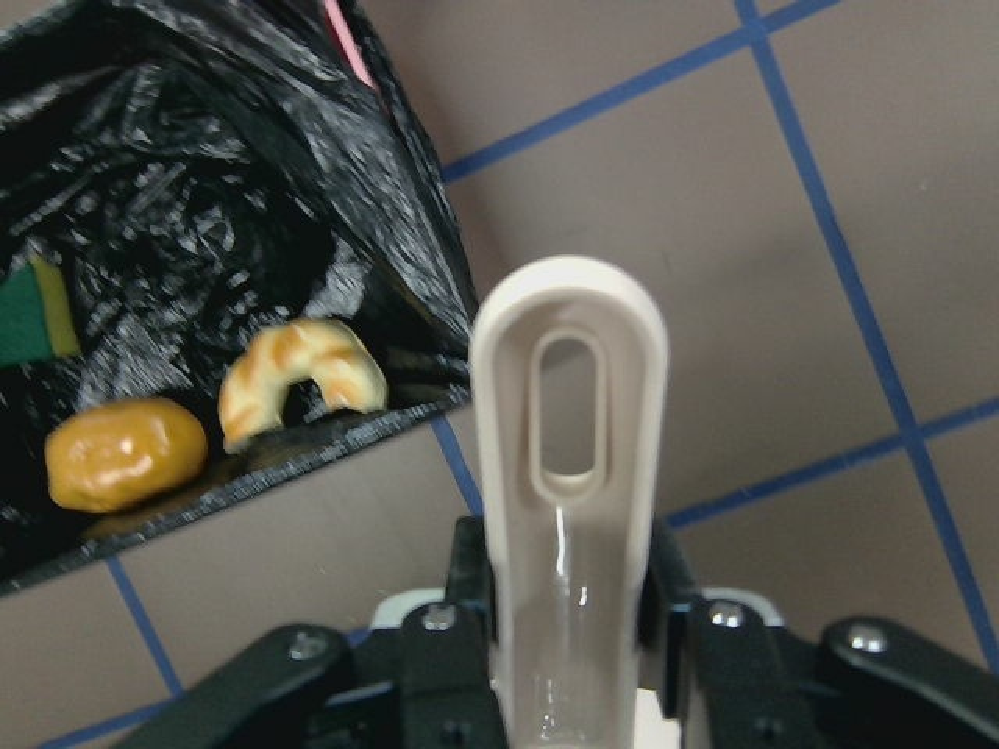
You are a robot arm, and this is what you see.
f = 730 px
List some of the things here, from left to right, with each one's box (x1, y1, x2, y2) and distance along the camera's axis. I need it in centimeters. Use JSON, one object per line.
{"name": "box with black liner", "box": [0, 0, 476, 593], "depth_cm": 40.4}
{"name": "green yellow sponge", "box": [0, 257, 80, 367], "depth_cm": 42.3}
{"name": "bread roll", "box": [45, 398, 208, 513], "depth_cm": 38.5}

